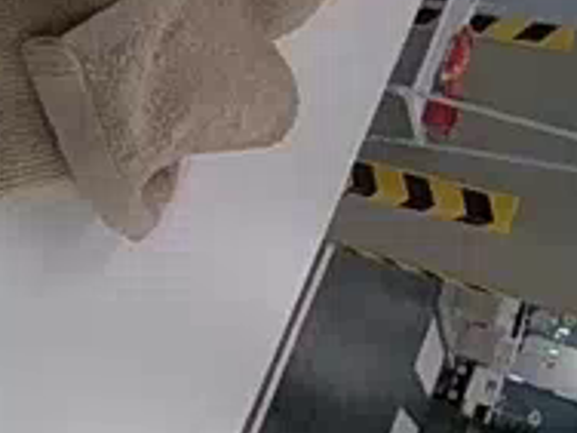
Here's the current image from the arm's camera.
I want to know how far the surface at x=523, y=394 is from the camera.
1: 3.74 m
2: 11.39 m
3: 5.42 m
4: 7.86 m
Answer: 2
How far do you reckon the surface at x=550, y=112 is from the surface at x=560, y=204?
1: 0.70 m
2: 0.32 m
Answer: 2
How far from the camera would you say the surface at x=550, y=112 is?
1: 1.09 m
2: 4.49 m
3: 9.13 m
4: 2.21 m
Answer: 4
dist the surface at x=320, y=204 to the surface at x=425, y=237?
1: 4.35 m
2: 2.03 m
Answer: 2
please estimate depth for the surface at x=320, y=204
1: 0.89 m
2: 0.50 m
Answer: 2
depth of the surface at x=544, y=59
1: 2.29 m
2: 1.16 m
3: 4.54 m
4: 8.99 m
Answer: 1
